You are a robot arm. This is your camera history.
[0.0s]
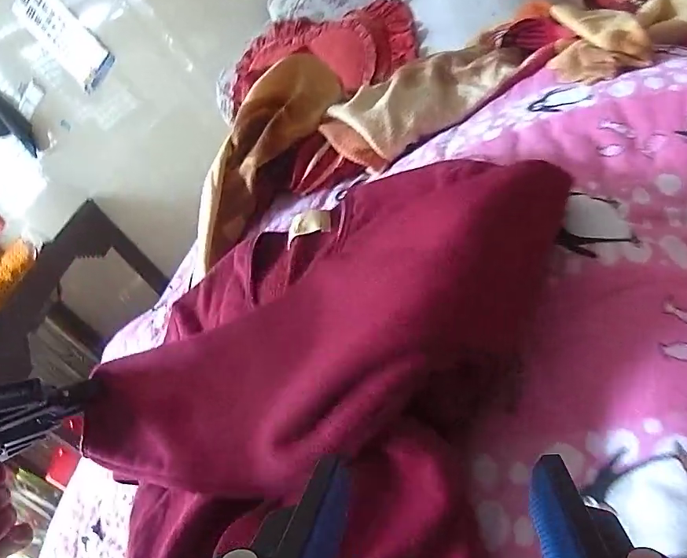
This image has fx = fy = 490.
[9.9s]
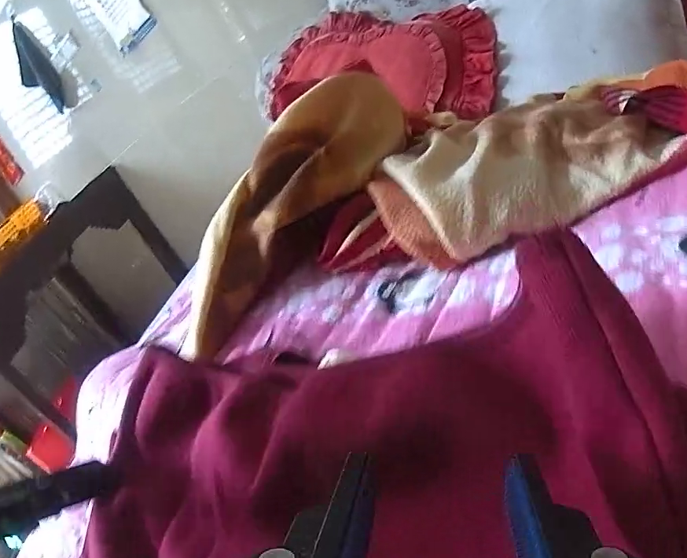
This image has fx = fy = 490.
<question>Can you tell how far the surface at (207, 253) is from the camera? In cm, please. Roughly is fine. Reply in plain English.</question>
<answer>From the lens, the surface at (207, 253) is about 36 centimetres away.</answer>
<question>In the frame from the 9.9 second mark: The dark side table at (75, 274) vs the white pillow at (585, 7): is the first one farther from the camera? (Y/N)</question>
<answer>Y</answer>
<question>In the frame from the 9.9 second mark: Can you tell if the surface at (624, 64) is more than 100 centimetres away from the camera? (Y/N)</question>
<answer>N</answer>
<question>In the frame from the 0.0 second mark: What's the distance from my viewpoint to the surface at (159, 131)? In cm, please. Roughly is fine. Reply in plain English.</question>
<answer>The image puts the surface at (159, 131) at a depth of 153 centimetres.</answer>
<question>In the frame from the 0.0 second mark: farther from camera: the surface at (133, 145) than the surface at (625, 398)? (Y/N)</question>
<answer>Y</answer>
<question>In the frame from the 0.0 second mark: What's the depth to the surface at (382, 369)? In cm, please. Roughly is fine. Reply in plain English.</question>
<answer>The surface at (382, 369) lies at roughly 20 centimetres from the camera.</answer>
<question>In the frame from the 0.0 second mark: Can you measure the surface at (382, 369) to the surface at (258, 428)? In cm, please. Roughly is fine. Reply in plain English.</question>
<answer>The distance from the surface at (382, 369) to the surface at (258, 428) is 8 centimetres.</answer>
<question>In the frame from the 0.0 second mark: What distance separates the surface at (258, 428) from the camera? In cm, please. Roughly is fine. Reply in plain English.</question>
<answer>The surface at (258, 428) appears at a camera distance of 24 centimetres.</answer>
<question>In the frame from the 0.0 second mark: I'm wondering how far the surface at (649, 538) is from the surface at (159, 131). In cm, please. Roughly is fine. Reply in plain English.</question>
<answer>Between the surface at (159, 131) and the surface at (649, 538), the distance is 169 centimetres.</answer>
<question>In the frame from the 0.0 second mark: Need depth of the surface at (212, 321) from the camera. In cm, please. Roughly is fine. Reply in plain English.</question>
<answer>The distance between the camera and the surface at (212, 321) comes out to 42 centimetres.</answer>
